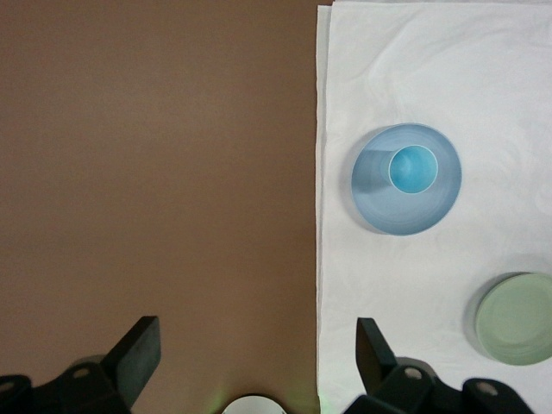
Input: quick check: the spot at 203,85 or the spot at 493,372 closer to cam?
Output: The spot at 203,85
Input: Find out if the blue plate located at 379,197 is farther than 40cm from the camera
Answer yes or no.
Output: Yes
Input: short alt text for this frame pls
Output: Wrist view of tableware on white cloth
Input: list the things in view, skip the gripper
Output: cup, two plates, white cloth, brown surface, partial white round object
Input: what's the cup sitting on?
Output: The cup is on the blue plate.
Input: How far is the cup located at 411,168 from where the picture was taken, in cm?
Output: 58cm
